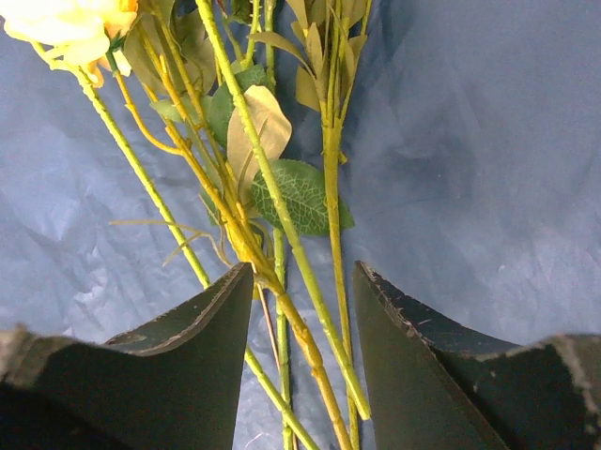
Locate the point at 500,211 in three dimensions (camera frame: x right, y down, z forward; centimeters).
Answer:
(8.7, -0.7, 16.3)

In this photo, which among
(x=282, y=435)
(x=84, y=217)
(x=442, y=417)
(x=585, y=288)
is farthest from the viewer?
(x=84, y=217)

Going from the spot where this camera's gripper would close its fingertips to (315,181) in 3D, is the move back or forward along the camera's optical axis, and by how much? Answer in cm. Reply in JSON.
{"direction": "forward", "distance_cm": 2.7}

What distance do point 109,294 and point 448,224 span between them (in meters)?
0.203

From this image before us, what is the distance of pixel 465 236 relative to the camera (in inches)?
6.62

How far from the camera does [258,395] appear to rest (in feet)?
0.663

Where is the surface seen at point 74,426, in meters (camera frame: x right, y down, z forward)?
(-0.026, 0.023, 0.041)

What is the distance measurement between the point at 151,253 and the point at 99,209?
0.047 meters

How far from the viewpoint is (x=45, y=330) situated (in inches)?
9.60

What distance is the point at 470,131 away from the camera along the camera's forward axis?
0.544ft

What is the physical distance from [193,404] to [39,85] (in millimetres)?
262

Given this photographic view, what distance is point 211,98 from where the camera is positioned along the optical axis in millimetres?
184

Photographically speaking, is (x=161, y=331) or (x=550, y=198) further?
(x=550, y=198)

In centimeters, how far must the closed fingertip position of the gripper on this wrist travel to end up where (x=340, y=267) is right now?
3.9

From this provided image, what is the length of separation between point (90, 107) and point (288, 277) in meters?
0.166

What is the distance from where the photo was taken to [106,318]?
9.05 inches

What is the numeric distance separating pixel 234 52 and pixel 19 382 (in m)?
0.197

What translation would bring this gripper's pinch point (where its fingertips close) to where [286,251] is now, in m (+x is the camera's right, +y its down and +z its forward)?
(-0.008, -0.004, 0.043)

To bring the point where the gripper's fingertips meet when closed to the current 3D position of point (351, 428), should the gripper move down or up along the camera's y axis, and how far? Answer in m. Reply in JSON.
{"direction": "down", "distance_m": 0.085}

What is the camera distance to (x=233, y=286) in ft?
0.369

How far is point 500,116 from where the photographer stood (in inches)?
6.37

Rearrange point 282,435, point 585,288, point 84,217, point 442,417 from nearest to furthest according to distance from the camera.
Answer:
1. point 442,417
2. point 585,288
3. point 282,435
4. point 84,217

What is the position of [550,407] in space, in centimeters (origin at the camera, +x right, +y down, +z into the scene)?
(2.4, 1.8, 3.5)

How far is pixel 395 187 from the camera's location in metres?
0.177

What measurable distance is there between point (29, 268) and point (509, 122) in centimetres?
30.2

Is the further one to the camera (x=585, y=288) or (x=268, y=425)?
(x=268, y=425)

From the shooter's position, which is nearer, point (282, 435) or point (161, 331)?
point (161, 331)
